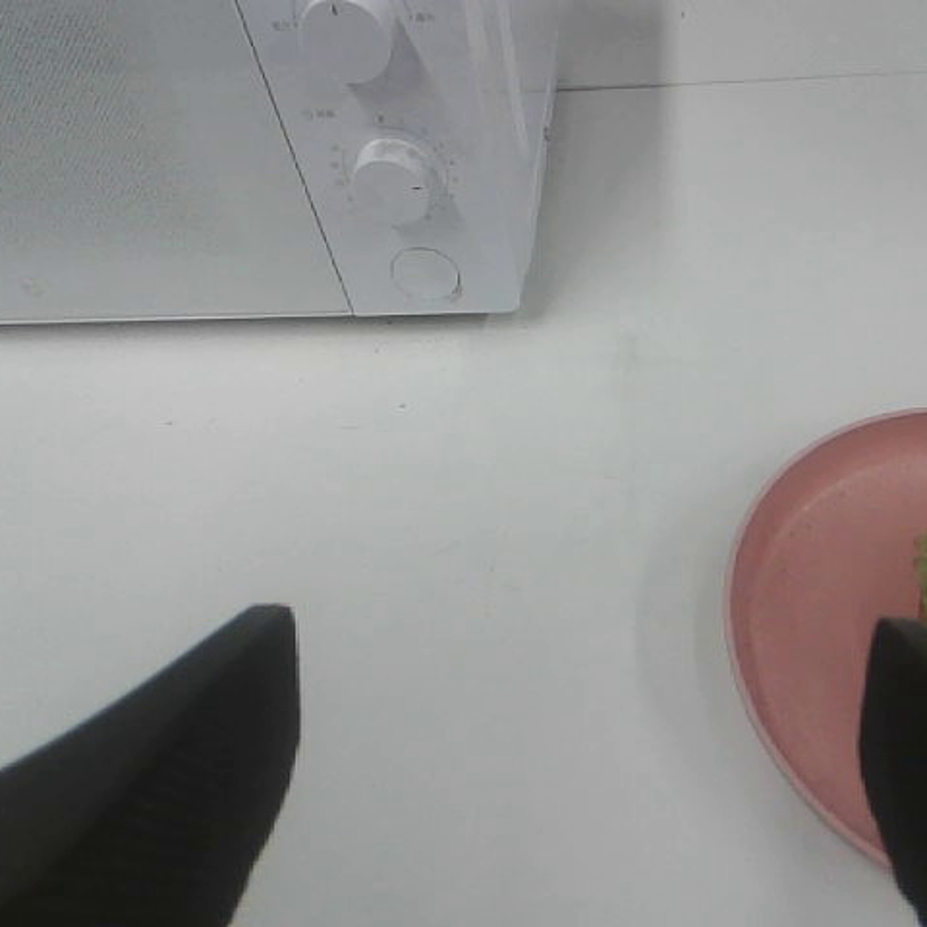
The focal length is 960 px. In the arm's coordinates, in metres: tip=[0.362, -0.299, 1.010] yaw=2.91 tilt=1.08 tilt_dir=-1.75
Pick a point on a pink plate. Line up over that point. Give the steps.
Pink plate: at (819, 580)
Spot straight below the gripper: below the image
Error right in the image ≈ 0.084 m
Error up in the image ≈ 0.164 m
Image right, in the arm's axes = (cos(yaw), sin(yaw)) = (cos(2.91), sin(2.91)) = (-0.973, 0.230)
Image up, in the arm's axes = (-sin(yaw), cos(yaw)) = (-0.230, -0.973)
Move = error right × image right + error up × image up = 0.084 × (-0.973, 0.230) + 0.164 × (-0.230, -0.973) = (-0.119, -0.140) m
Target = tip + move = (0.362, -0.299) + (-0.119, -0.140) = (0.243, -0.439) m
Distance to move = √((-0.119)² + (-0.140)²) = 0.184 m
Lined up to begin with (within 0.02 m)? 0.184 ≥ 0.02, so no
